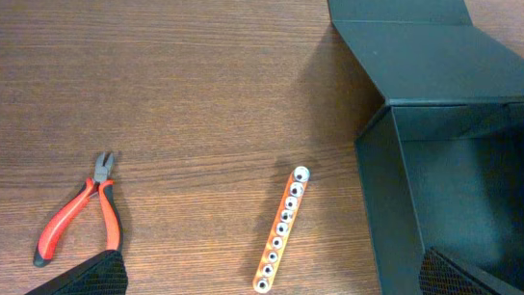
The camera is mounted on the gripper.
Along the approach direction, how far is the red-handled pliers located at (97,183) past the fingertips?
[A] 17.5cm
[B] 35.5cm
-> [A]
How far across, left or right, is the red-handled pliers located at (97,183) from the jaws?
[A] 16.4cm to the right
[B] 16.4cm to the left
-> [B]
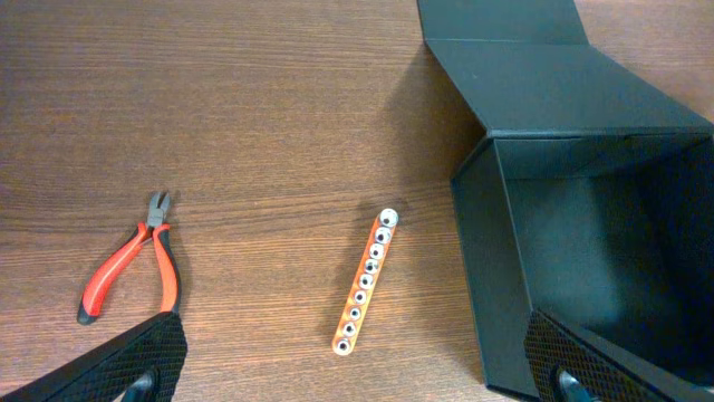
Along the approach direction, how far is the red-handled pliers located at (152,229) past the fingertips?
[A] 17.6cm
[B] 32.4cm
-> [A]
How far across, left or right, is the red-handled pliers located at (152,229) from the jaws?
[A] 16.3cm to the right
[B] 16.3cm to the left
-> [B]
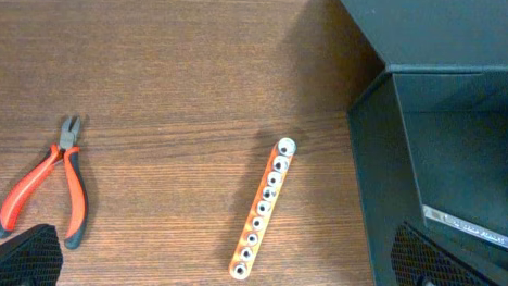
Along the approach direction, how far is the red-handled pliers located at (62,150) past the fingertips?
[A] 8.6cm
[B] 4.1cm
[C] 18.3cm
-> [C]
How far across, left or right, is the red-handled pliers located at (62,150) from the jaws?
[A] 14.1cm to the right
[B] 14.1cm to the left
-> [B]
